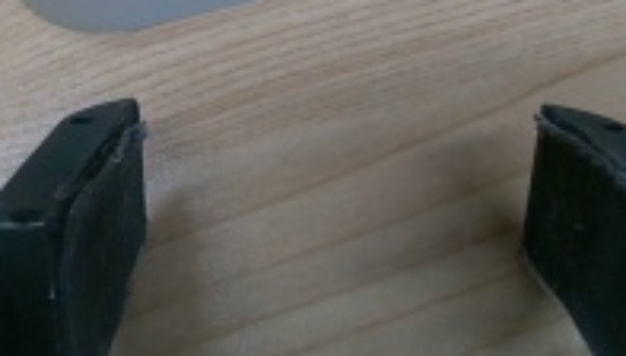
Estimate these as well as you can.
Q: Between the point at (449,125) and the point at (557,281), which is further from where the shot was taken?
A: the point at (449,125)
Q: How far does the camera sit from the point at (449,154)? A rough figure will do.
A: 5 inches
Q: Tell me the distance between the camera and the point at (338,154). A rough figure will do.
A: 5 inches
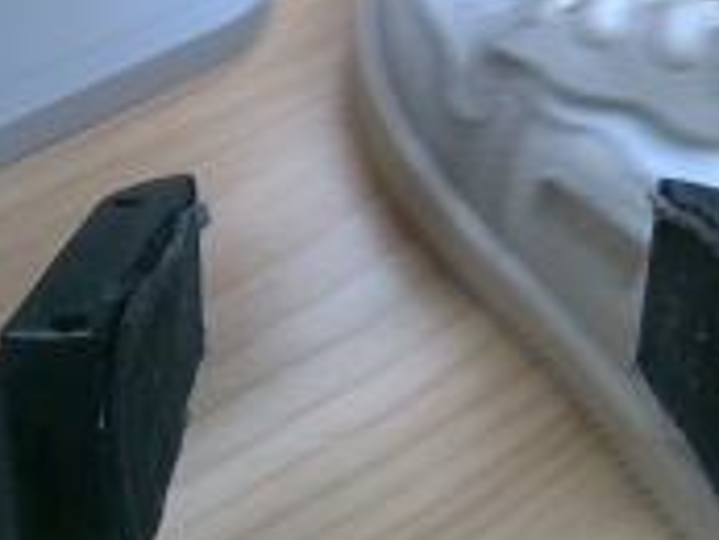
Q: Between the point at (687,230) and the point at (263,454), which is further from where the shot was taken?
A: the point at (263,454)
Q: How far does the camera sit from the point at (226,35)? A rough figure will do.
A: 8 inches
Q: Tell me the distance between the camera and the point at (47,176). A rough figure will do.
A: 7 inches
